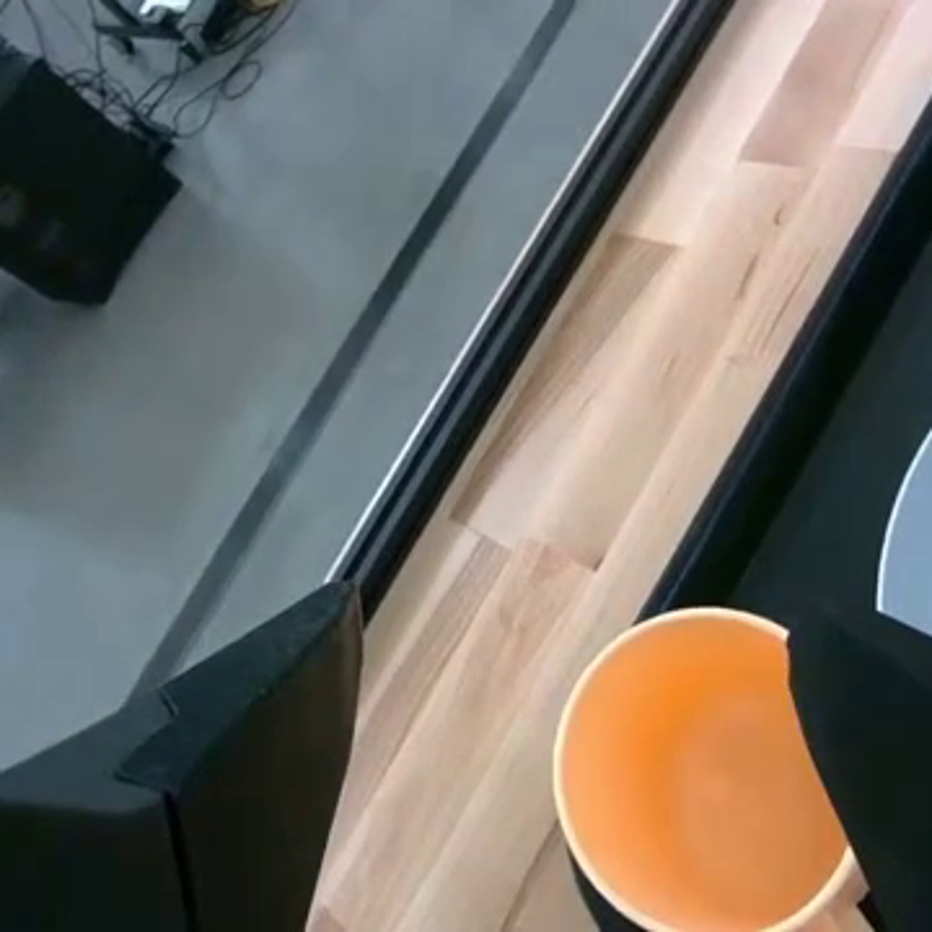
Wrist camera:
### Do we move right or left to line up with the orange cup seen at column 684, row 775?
Right.

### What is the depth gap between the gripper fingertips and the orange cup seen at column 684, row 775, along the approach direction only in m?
0.143m.

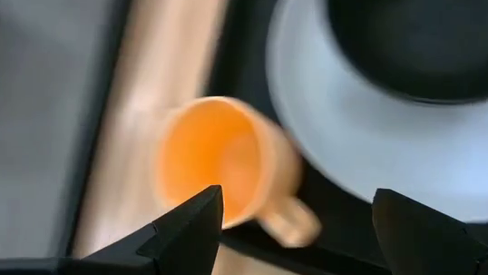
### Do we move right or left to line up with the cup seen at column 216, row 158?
Left.

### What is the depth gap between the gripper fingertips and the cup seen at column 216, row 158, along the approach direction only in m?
0.138m.

